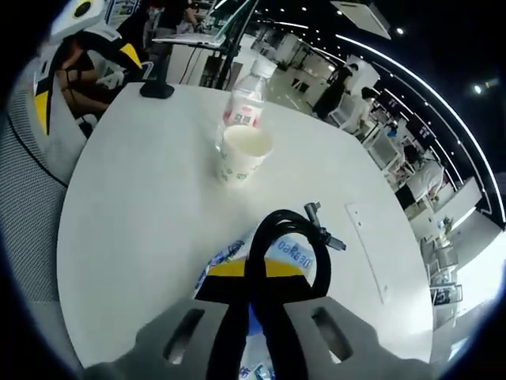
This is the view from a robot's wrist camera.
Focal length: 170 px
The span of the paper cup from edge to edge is 5.9 centimetres.
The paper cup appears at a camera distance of 24.5 centimetres.
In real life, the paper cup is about 9.4 centimetres long.
